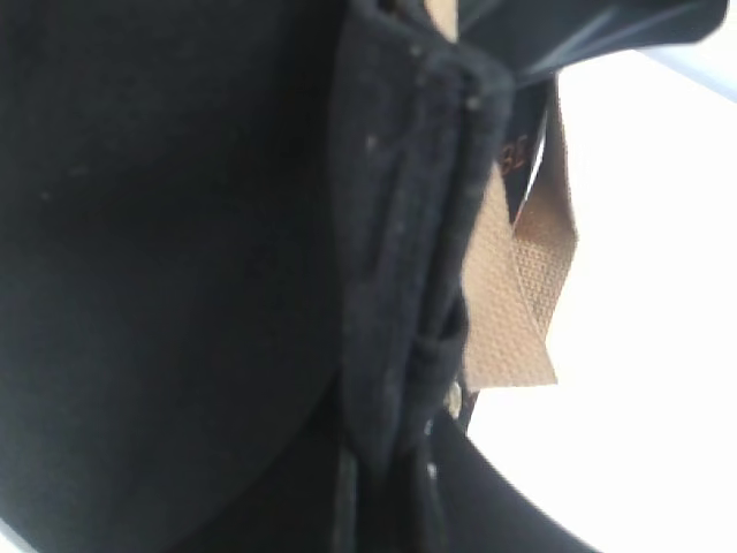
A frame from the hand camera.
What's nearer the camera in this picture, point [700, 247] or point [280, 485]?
Point [280, 485]
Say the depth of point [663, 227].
39.9cm
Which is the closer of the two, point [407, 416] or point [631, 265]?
Point [407, 416]
